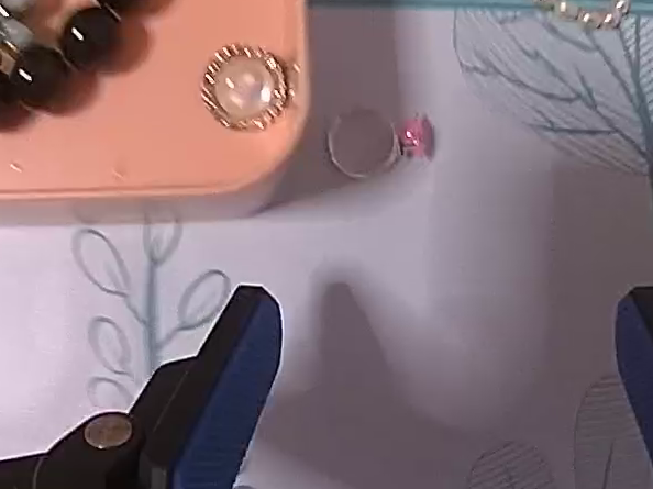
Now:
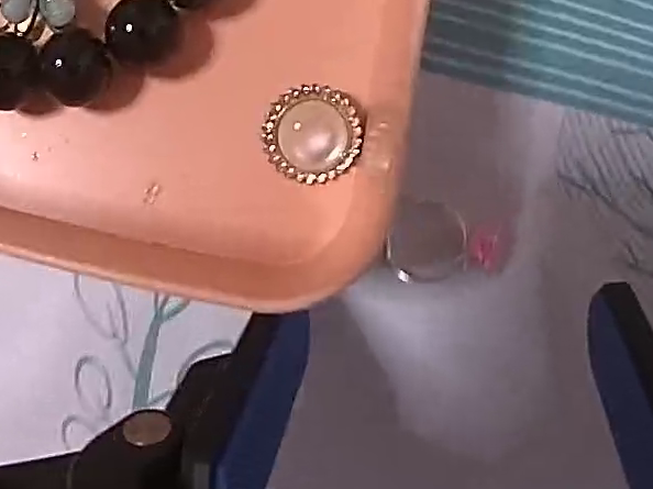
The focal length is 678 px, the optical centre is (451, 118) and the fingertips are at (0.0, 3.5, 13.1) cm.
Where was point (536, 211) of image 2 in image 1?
[450, 99]
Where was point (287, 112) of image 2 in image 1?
[220, 73]
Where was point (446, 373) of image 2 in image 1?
[413, 267]
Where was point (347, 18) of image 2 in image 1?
out of view
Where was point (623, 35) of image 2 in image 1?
out of view
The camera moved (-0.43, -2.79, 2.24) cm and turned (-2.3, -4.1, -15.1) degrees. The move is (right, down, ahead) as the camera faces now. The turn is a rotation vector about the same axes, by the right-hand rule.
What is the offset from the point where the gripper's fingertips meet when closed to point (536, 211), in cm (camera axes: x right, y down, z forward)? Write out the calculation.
Match in image 1: (450, 99)
Lens distortion: small
Corrected for the turn = (450, 99) rotated by (2.3, 4.1, 15.1) degrees = (507, 79)
Parallax in y = 79 - 211 = -132 px
Pixels from centre = 79 - 118 = -39 px
Depth = (focal length * move down - pixels from centre * move ahead) / parallax = (678 * (-2.79) - (-39) * 2.24) / (-132) = (-1891.62 - (-87.36)) / (-132) = -1804.26 / (-132) = 13.7 cm
Right of the camera = (x - centre x) * depth / focal length = (536 - 451) * 13.7 / 678 = 1.7 cm
Down from the camera = (y - centre y) * depth / focal length = (211 - 118) * 13.7 / 678 = 1.9 cm
From the fingertips = (right, down, depth) - fingertips = (1.7, 1.9, 13.7) - (0.0, 3.5, 13.1) = (1.7, -1.6, 0.6) cm
Between the fingers? maybe
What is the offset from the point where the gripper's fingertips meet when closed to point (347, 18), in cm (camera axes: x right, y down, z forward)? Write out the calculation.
Match in image 1: out of view, so can't triangulate
Depth ≈ 13.0 cm
Right of the camera = (x - centre x) * depth / focal length = (347 - 451) * 13.0 / 678 = -2.0 cm
Down from the camera = (y - centre y) * depth / focal length = (18 - 118) * 13.0 / 678 = -1.9 cm
From the fingertips = (right, down, depth) - fingertips = (-2.0, -1.9, 13.0) - (0.0, 3.5, 13.1) = (-2.0, -5.4, -0.1) cm
Between the fingers? no
